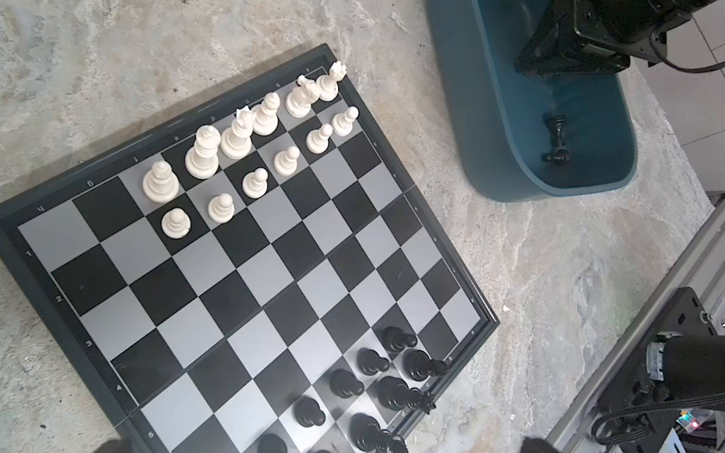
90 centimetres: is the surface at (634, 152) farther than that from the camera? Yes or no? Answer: No.
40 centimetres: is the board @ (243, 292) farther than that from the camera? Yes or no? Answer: No.
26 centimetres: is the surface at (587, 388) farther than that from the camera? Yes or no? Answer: Yes.
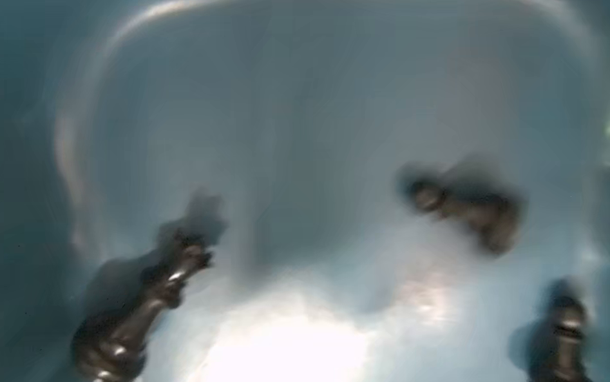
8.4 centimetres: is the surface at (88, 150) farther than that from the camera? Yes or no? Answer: Yes.
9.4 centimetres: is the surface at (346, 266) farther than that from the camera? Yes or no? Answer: Yes.
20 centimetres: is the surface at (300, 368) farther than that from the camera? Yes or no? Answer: No.
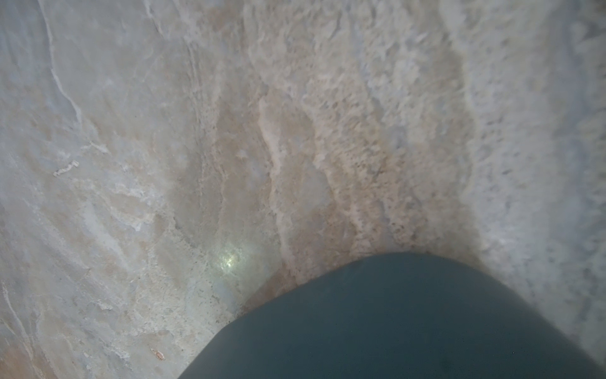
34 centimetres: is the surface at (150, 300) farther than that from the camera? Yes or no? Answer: No.
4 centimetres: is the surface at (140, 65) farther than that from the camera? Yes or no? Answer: Yes.
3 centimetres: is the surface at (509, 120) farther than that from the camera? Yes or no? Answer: Yes.
